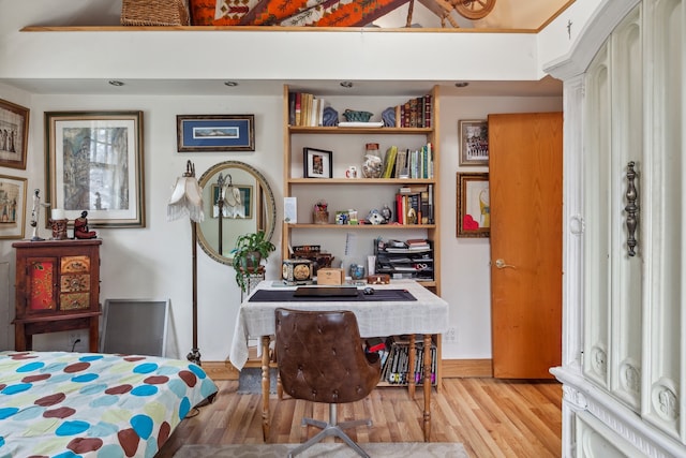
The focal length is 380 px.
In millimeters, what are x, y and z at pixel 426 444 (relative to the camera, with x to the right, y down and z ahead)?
(471, 1222, 2160)

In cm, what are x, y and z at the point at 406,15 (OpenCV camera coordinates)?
(50, -168, 300)

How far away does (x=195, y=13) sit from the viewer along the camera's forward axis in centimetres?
289

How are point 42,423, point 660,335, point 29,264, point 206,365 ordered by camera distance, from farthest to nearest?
point 206,365 > point 29,264 > point 42,423 > point 660,335

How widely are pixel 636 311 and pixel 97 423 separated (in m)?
1.89

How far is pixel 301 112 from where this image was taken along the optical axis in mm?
2906

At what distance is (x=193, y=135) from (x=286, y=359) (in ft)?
6.74

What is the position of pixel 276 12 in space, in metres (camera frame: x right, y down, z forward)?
(-0.49, -1.60, 2.81)

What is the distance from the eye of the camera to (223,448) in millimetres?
2133

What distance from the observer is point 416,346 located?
2840 millimetres

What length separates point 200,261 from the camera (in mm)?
3135

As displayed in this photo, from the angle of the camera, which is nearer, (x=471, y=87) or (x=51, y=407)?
(x=51, y=407)

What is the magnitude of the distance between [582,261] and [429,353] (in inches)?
42.3

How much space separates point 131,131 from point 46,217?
3.17ft

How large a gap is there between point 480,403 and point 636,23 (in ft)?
7.90

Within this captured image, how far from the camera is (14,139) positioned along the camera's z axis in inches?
113

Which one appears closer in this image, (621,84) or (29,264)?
(621,84)

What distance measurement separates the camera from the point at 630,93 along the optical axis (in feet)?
3.90

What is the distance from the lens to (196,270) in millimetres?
2953

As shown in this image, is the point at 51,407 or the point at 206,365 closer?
the point at 51,407

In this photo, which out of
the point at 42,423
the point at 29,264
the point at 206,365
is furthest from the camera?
the point at 206,365

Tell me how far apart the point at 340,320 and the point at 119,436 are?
3.18 feet

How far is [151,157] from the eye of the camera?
3.10m
